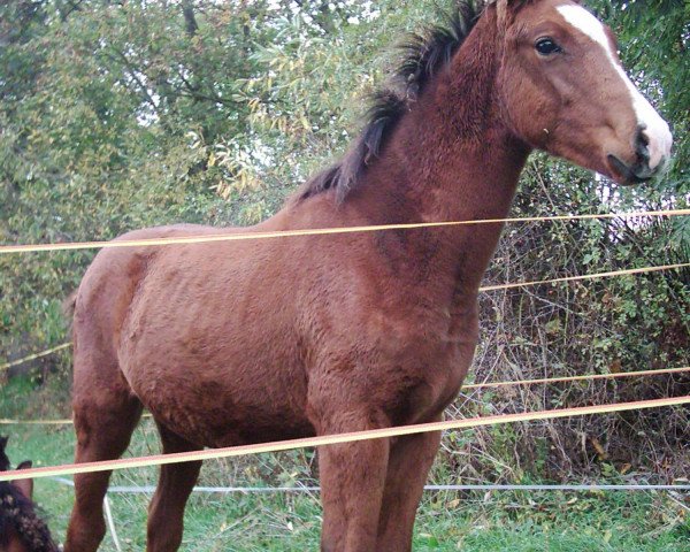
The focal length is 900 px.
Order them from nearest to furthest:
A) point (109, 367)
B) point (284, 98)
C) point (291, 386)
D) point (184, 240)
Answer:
point (184, 240)
point (291, 386)
point (109, 367)
point (284, 98)

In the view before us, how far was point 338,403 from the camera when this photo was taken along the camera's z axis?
10.8 feet

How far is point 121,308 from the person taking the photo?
4.55m

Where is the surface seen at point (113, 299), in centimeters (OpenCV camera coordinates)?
(-119, 12, 461)

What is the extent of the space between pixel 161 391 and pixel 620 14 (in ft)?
11.0

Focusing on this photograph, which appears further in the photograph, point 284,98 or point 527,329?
point 284,98

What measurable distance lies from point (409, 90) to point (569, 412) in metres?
1.56

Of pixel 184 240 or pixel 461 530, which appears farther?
pixel 461 530

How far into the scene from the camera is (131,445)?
8.26m

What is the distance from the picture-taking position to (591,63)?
3100 mm

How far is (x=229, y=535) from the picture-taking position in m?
6.16

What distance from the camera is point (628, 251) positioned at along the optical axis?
6215 mm

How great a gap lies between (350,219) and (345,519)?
1140 millimetres

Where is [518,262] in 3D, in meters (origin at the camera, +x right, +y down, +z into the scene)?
(1.26, -0.10, 6.54)

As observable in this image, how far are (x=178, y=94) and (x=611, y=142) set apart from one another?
10810 mm

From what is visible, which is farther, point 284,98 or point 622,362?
point 284,98

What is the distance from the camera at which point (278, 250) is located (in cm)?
375

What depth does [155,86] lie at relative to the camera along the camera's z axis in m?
13.0

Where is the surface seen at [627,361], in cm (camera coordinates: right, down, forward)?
(205, 62, 654)

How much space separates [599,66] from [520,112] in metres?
0.32

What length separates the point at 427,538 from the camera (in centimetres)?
557

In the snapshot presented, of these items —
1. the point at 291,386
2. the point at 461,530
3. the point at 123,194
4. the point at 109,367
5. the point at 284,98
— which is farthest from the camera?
the point at 123,194

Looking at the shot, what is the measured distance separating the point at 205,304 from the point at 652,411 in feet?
12.4
